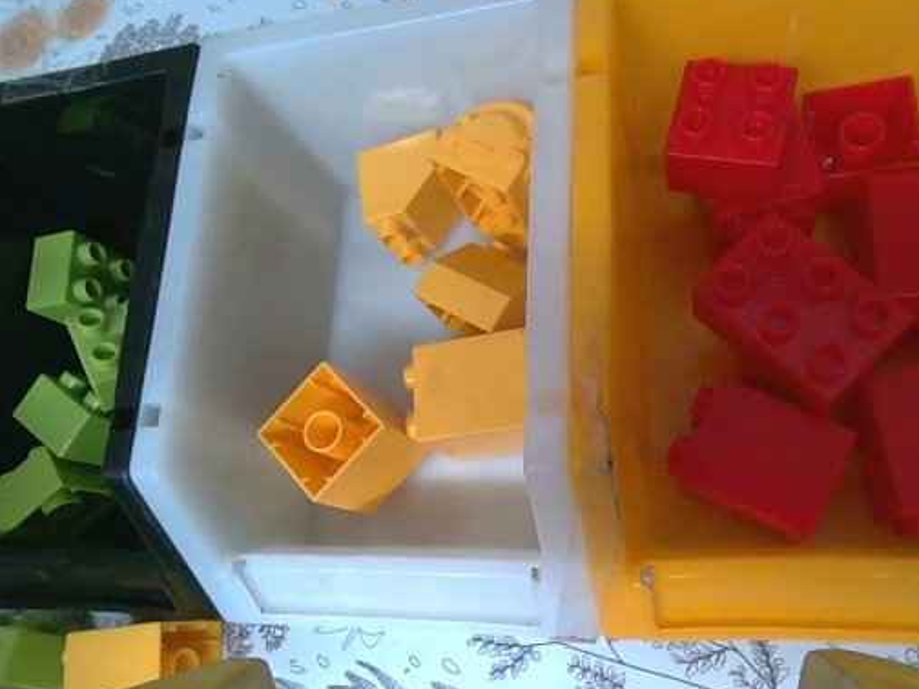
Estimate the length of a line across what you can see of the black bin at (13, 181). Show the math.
Physical size ≈ 18.2 cm
Edges: (63, 74), (75, 610)
Apparent size = √((75 − 63)² + (610 − 74)²) = 536 px
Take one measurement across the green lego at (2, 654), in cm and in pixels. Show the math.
Physical size ≈ 2.2 cm
Edges: (0, 687), (5, 625)
Apparent size = √((5 − 0)² + (687 − 625)²) = 62 px
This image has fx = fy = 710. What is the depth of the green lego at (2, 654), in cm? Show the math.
Depth = focal length × physical size ÷ apparent size = 710 × 2.2 ÷ 62 = 25.2 cm
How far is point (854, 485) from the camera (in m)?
0.213
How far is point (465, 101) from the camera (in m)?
0.232
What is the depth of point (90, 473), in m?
0.267
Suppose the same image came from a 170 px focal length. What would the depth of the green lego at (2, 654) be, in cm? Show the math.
Depth = focal length × physical size ÷ apparent size = 170 × 2.2 ÷ 62 = 6.0 cm
